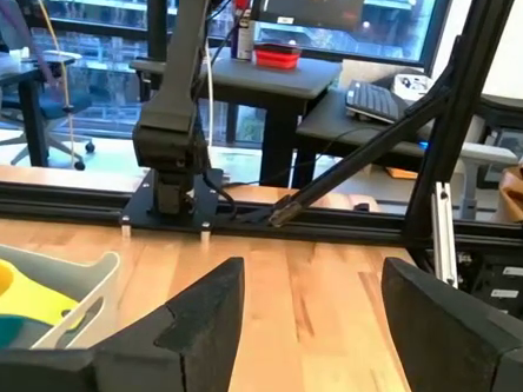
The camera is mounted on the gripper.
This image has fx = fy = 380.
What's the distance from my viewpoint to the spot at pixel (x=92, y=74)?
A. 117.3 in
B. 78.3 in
A.
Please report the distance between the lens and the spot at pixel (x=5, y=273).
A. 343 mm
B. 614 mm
A.
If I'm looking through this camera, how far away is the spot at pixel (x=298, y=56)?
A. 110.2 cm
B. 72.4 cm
A.
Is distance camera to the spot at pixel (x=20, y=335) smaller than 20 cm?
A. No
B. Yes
A.
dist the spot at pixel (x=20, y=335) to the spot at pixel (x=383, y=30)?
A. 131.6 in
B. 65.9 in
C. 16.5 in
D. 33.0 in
A.
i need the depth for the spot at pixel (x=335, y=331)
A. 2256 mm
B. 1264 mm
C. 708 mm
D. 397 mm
D.
